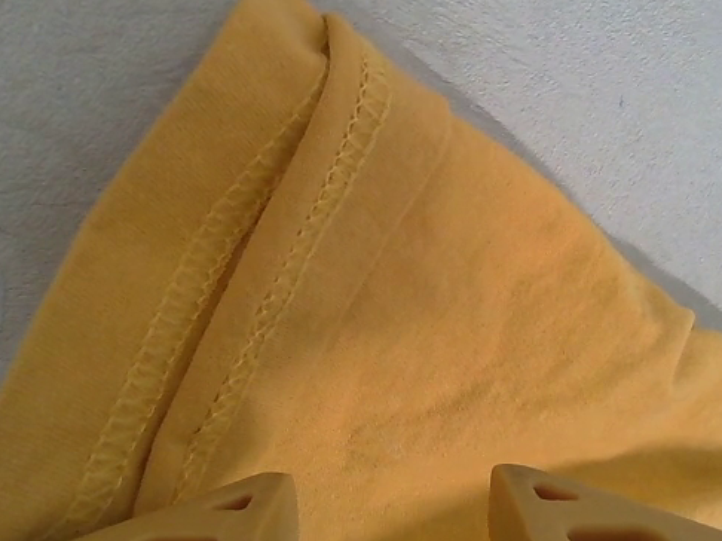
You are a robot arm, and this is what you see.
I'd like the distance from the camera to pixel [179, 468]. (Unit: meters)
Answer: Roughly 0.088 m from the viewpoint.
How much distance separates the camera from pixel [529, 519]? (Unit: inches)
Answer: Its depth is about 2.8 in.
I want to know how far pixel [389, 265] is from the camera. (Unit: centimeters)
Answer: Around 11.1 cm.
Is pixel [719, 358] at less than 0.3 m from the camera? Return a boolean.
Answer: True
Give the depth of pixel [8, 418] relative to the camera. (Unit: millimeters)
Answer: About 74 mm.
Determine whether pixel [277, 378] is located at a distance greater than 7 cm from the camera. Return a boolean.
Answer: True
